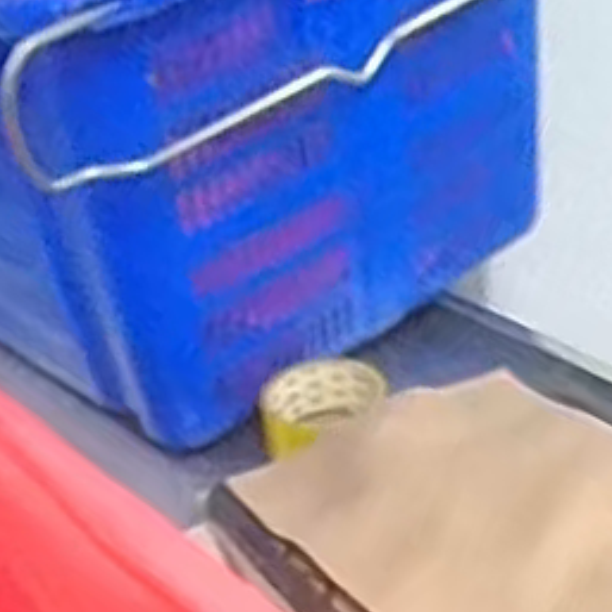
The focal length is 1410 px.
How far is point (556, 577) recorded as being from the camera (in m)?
0.816

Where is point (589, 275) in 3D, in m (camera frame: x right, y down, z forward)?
(0.405, -0.044, 2.011)

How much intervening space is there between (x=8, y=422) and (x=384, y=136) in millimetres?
443

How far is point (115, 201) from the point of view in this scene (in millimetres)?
857

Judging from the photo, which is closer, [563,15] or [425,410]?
[425,410]

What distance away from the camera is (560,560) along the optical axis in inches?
32.61

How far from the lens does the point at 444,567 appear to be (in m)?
0.823

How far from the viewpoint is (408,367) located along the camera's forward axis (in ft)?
3.656

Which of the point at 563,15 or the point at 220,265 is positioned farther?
the point at 563,15

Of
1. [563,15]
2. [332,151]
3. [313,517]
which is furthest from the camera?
[563,15]

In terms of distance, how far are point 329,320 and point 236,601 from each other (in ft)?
1.754

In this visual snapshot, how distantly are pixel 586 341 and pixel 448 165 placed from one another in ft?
3.504

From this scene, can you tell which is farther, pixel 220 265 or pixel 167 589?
pixel 220 265

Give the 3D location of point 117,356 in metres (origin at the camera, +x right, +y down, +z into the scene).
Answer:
(-0.129, 0.034, 0.963)

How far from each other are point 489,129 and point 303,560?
39.4 centimetres

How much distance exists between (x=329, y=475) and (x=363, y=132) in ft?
0.785

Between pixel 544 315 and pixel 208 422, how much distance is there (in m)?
1.103

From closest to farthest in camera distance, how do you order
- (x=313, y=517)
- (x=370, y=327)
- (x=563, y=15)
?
1. (x=313, y=517)
2. (x=370, y=327)
3. (x=563, y=15)

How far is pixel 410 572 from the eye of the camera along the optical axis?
81.8cm

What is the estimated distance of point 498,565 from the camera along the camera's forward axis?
2.706ft

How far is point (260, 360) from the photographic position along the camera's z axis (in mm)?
1014

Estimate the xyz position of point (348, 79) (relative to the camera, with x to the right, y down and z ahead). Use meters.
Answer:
(0.028, -0.148, 0.926)

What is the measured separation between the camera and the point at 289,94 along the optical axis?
90.7 cm
